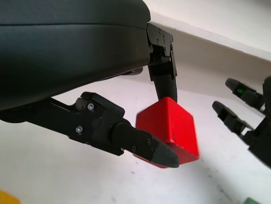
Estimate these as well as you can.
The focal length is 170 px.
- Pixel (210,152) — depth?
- about 33.6 cm
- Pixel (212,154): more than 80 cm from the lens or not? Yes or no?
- no
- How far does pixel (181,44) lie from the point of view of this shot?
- about 46.7 cm
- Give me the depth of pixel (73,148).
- about 24.0 cm
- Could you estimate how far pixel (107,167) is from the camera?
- about 22.7 cm
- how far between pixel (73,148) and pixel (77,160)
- about 2.1 cm
